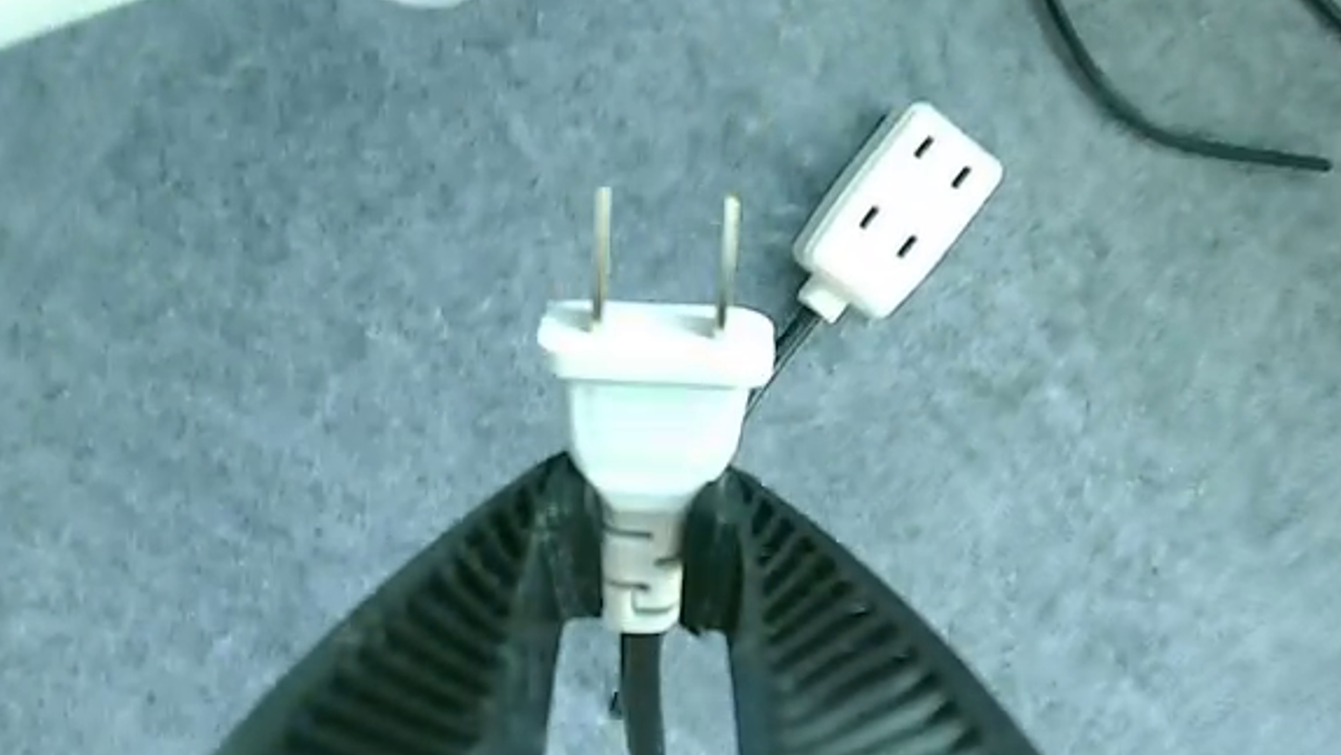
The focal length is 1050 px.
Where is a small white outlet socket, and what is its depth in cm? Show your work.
Pixel: (898, 204)
Edges: (816, 311), (960, 129)
Apparent size = sqrt((960 - 816)^2 + (311 - 129)^2) = 232 px
Physical size ≈ 5.6 cm
Depth = focal length * physical size / apparent size = 1050 * 5.6 / 232 = 25.3 cm
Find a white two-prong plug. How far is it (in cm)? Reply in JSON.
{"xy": [652, 370], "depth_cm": 12.2}
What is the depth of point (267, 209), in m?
0.251
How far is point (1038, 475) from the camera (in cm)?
28.8
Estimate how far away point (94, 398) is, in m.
0.250
